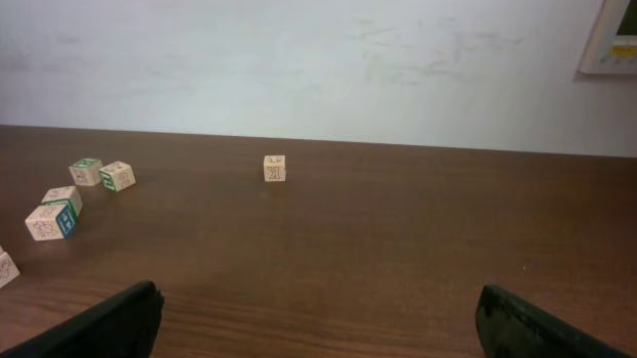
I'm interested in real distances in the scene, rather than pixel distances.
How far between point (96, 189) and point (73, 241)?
0.397 ft

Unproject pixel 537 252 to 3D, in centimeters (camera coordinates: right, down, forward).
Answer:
(24.3, 8.1, 36.6)

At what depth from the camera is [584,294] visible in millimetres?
315

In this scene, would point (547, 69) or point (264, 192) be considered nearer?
point (264, 192)

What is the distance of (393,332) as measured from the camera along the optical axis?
0.278 meters

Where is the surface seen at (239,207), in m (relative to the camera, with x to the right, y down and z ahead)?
(-0.104, 0.037, 0.437)

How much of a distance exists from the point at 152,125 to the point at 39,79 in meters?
0.231

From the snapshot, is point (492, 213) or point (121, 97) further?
point (121, 97)

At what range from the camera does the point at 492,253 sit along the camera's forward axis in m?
0.364

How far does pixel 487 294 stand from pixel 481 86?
0.543m

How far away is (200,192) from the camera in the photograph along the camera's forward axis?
18.38 inches

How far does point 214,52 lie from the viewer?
573 mm

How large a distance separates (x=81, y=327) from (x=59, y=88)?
2.518 feet

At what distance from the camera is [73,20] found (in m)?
0.577

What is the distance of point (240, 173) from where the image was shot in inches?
20.43

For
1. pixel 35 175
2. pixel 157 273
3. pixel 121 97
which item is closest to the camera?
pixel 157 273

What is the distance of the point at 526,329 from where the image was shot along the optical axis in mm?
74

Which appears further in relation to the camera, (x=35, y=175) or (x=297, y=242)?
(x=35, y=175)

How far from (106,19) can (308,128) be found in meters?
0.397

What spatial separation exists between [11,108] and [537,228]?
0.967 metres

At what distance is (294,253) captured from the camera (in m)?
0.361

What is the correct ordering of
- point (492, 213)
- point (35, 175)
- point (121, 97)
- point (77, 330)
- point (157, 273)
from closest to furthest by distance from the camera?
point (77, 330), point (157, 273), point (492, 213), point (35, 175), point (121, 97)

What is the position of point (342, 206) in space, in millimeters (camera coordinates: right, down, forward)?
(31, 36, 441)
